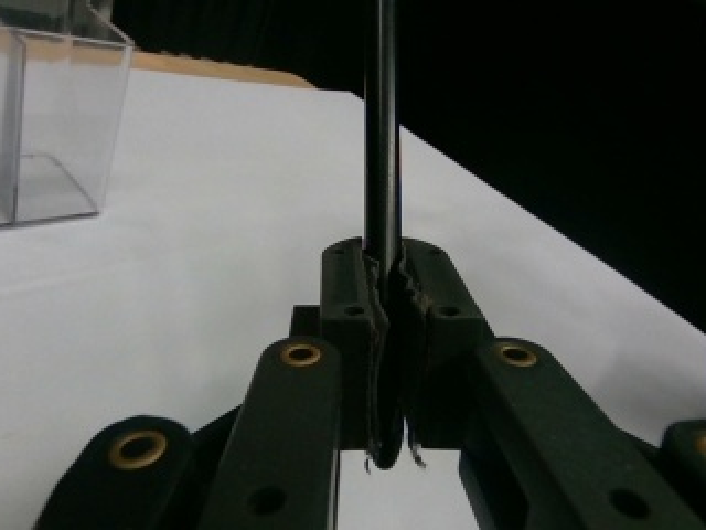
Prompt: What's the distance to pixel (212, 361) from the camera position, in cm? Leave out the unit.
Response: 19.6

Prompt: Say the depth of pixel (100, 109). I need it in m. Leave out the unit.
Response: 0.200

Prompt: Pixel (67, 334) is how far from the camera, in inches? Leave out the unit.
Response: 6.9

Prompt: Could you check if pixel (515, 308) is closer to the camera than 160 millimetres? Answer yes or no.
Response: No.

